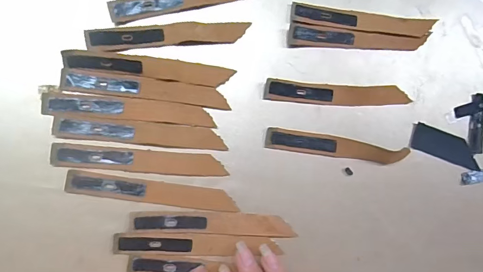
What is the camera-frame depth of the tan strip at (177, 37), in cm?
28.6
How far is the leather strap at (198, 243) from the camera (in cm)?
28.3
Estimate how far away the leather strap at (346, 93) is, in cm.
30.6
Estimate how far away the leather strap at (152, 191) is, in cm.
28.0
